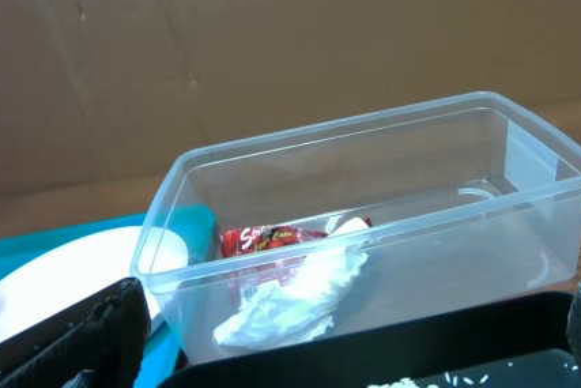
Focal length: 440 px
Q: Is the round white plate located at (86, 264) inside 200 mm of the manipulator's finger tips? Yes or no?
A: No.
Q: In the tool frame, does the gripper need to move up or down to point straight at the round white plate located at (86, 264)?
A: Down.
